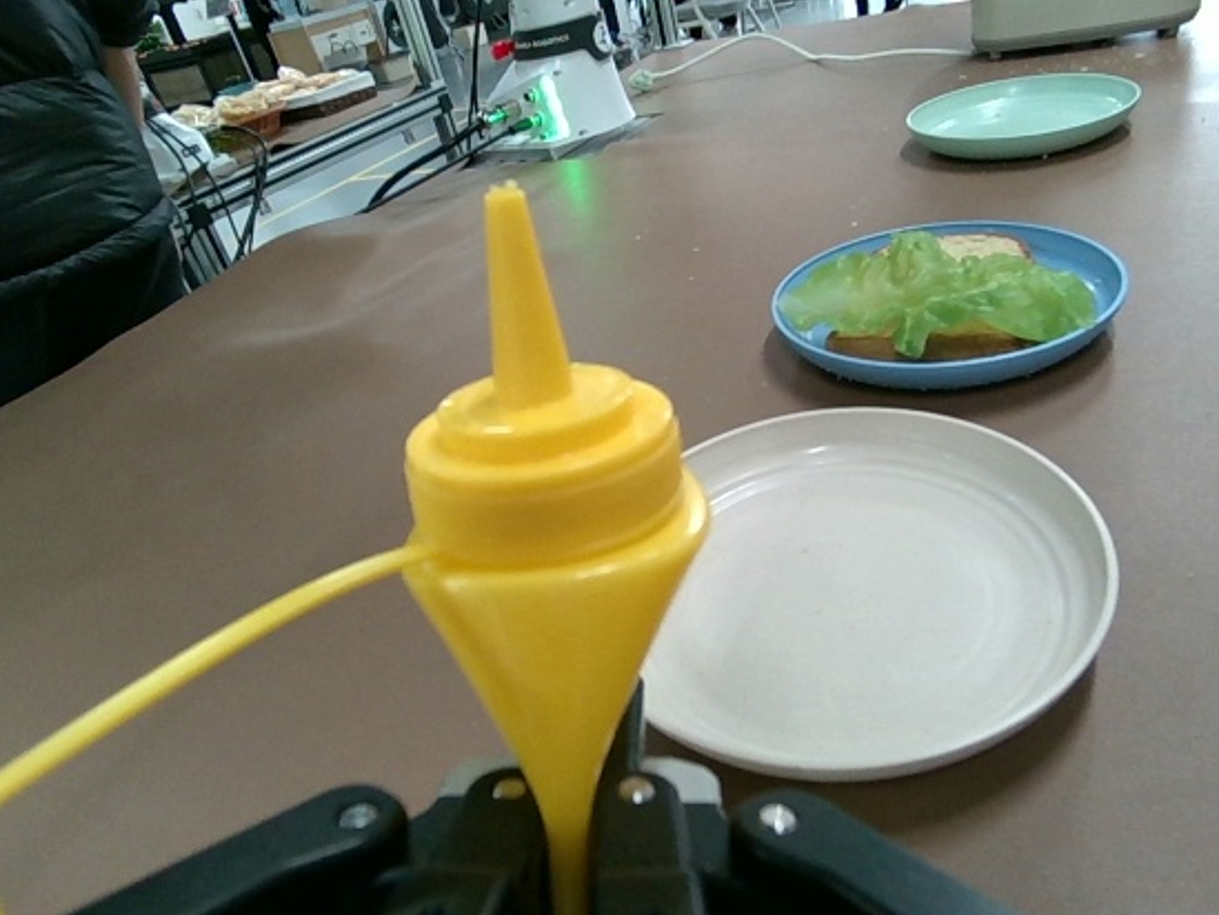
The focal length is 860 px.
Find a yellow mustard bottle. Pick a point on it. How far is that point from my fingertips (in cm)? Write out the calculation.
Where the fingertips would meet: at (599, 727), depth ≈ 16.4 cm
Yellow mustard bottle: at (558, 505), depth ≈ 11.0 cm
Ahead = object depth - fingertip depth = 11.0 - 16.4 = -5.4 cm
Right of the fingertips ≈ -0.2 cm
Down from the fingertips ≈ -4.8 cm
Straight-line distance = √(ahead² + right² + down²) = √((-5.4)² + (-0.2)² + (-4.8)²) = 7.2 cm
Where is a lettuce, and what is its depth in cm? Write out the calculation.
Pixel: (909, 289)
Opposite edges: (813, 269), (1070, 331)
Span in pixels = √((1070 - 813)² + (331 - 269)²) = 264 px
Physical span ≈ 14.4 cm
Depth = focal length · physical span / span in pixels = 860 · 14.4 / 264 = 46.9 cm
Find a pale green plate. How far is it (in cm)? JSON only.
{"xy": [1042, 112], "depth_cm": 80.4}
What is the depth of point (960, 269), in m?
0.495
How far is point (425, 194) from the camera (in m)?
1.065
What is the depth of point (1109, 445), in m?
0.389
